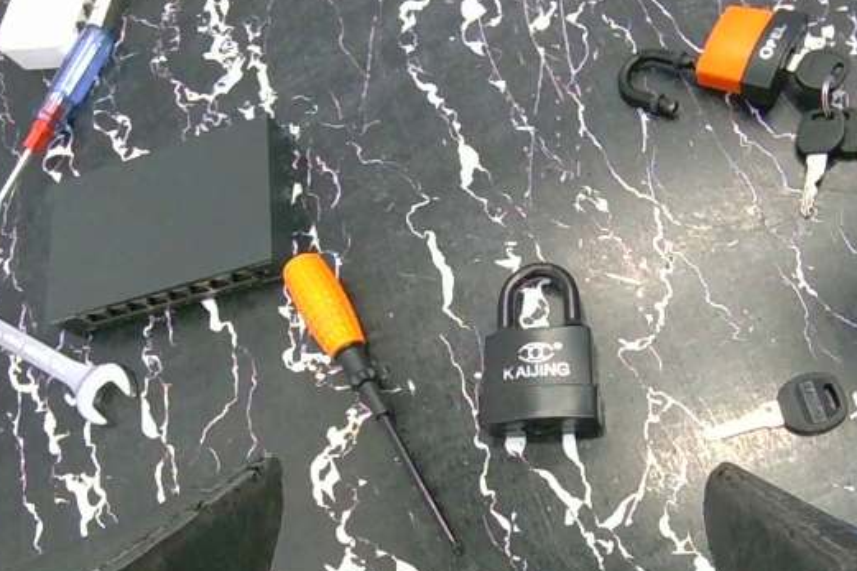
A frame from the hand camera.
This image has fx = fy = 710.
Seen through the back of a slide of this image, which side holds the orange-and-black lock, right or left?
left
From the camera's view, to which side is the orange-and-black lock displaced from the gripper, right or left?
right
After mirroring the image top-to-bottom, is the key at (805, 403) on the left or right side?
right
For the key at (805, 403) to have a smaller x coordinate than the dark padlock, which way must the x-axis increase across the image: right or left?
left
